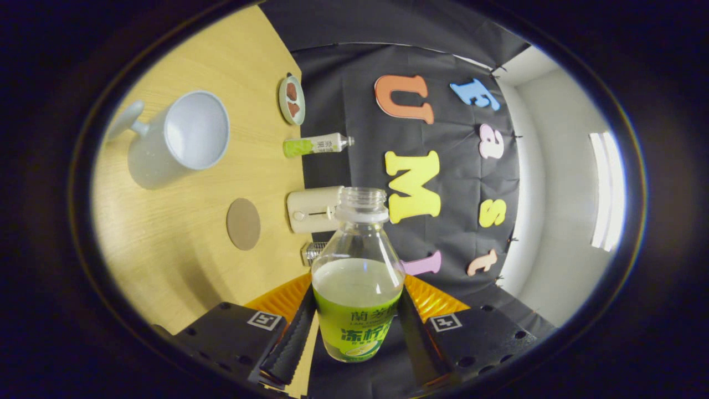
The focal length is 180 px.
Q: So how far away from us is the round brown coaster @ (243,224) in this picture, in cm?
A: 30.8 centimetres
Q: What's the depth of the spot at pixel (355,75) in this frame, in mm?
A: 620 millimetres
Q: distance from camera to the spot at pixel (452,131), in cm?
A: 76.7 centimetres
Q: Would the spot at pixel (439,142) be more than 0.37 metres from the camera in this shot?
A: yes
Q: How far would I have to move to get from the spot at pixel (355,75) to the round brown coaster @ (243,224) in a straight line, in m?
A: 0.825 metres
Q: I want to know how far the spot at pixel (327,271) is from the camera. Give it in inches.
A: 3.9 inches
